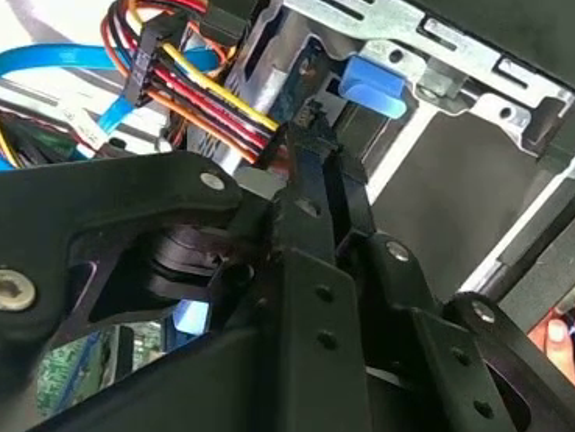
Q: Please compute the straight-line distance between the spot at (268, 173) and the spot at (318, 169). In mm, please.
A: 14 mm.
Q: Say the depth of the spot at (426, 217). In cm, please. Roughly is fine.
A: 25 cm.
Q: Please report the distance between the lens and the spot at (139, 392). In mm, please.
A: 70 mm.
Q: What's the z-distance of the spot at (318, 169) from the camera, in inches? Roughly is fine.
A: 6 in.
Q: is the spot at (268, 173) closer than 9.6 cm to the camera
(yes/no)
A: No.
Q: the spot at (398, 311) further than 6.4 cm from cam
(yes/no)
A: Yes.
